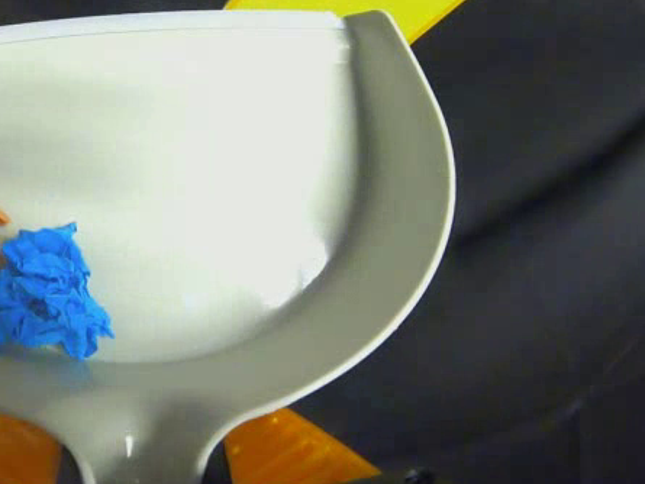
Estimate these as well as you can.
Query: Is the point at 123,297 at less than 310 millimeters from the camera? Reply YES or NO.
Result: YES.
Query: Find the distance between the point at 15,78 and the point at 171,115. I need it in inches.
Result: I get 2.5 inches.
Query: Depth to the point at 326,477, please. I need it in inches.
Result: Roughly 3.9 inches.
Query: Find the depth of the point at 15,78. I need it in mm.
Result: It's 134 millimeters away.
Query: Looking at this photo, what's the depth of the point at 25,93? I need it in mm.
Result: That's 136 millimeters.
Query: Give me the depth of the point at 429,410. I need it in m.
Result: Depth: 0.560 meters.
